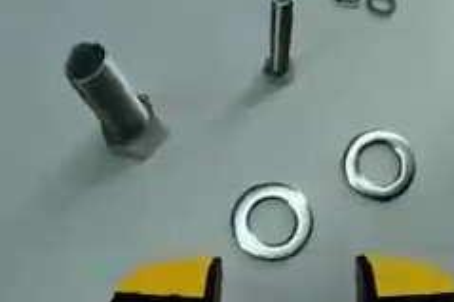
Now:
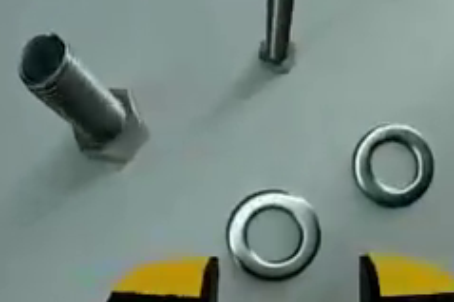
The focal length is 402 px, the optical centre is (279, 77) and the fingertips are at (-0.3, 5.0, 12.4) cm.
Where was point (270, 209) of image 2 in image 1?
[270, 200]
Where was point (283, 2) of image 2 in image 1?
[284, 24]
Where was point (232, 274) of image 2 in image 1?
[235, 257]
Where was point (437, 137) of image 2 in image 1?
[420, 144]
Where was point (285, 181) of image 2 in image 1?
[284, 175]
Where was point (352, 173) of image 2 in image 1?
[342, 171]
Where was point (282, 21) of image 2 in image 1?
[283, 40]
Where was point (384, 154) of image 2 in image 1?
[371, 155]
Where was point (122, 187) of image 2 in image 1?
[143, 180]
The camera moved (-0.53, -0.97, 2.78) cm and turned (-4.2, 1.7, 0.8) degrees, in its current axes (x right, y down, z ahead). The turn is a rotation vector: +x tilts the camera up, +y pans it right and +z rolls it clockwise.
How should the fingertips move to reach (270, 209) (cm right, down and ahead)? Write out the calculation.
Match in image 1: (270, 200)
Lens distortion: small
Corrected for the turn = (270, 200) rotated by (4.2, -1.7, -0.8) degrees = (260, 169)
Parallax in y = 169 - 209 = -40 px
Pixels from centre = 169 - 77 = 92 px
Depth = (focal length * move down - pixels from centre * move ahead) / parallax = (402 * (-0.97) - 92 * 2.78) / (-40) = (-389.94 - 255.76) / (-40) = -645.7 / (-40) = 16.1 cm
Right of the camera ≈ -0.4 cm
Down from the camera ≈ 5.5 cm
From the fingertips = (right, down, depth) - fingertips = (-0.4, 5.5, 16.1) - (-0.3, 5.0, 12.4) = (-0.1, 0.5, 3.7) cm
If I closed now, would that point be between the fingertips? no
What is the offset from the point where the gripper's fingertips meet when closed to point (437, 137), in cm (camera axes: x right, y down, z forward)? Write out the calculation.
Match in image 1: (420, 144)
Lens distortion: large, but it has little effect on this depth
Corrected for the turn = (420, 144) rotated by (4.2, -1.7, -0.8) degrees = (406, 112)
Parallax in x = 406 - 437 = -31 px
Pixels from centre = 406 - 279 = 127 px
Depth = (focal length * move right - pixels from centre * move ahead) / parallax = (402 * (-0.53) - 127 * 2.78) / (-31) = (-213.06 - 353.06) / (-31) = -566.12 / (-31) = 18.3 cm
Right of the camera ≈ 7.7 cm
Down from the camera ≈ 2.9 cm
From the fingertips = (right, down, depth) - fingertips = (7.7, 2.9, 18.3) - (-0.3, 5.0, 12.4) = (8.0, -2.1, 5.9) cm
If I closed now, would that point be between the fingertips? no
